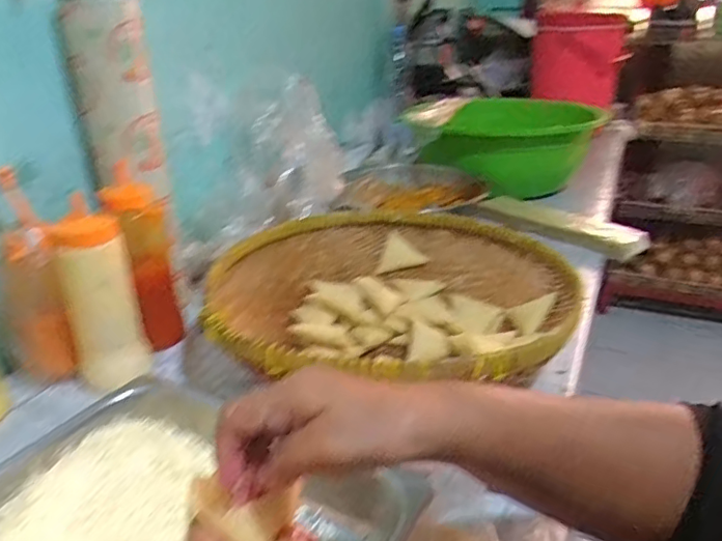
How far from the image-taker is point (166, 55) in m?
1.29

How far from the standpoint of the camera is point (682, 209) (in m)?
2.18

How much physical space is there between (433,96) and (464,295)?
102.3cm

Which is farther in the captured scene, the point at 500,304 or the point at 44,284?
the point at 500,304

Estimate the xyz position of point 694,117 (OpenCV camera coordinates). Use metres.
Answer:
(1.116, -0.512, 1.954)

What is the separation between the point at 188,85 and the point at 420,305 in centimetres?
54.9

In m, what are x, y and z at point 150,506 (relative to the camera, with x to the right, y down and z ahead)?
(-0.165, 0.186, 0.460)

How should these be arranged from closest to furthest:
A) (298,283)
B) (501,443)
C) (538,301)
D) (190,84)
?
(501,443) < (538,301) < (298,283) < (190,84)

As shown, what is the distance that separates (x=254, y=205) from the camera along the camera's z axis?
0.97 m

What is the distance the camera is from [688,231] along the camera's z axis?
6.961ft

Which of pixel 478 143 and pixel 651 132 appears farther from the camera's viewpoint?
pixel 651 132

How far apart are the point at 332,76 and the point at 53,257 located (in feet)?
2.98

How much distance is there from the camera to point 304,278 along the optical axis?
86.2cm

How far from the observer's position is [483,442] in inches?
12.28

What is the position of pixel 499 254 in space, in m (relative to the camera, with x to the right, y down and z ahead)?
(0.196, -0.023, 0.827)

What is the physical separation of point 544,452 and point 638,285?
6.840ft

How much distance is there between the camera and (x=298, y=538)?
339mm

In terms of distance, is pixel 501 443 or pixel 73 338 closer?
pixel 501 443

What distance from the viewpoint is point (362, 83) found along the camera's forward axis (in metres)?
1.44

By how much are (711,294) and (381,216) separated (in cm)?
178.4

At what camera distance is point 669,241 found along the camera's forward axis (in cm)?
210.9

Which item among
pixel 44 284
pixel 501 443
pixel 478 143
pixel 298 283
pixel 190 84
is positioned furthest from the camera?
pixel 478 143

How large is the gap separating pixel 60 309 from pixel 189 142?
1.395 ft
